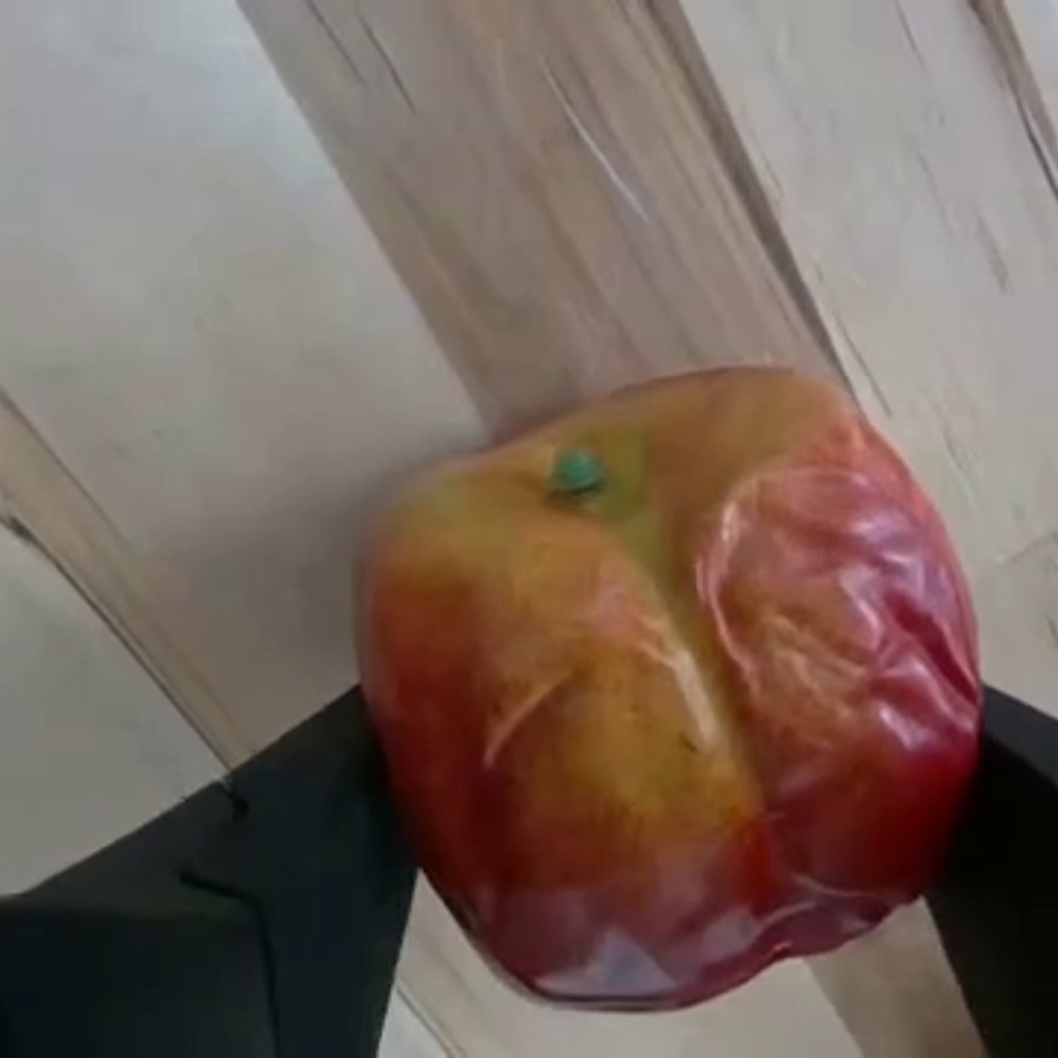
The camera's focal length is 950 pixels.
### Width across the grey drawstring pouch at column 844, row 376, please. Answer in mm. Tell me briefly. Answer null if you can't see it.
null

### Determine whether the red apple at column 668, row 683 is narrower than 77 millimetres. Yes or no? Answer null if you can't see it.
Yes

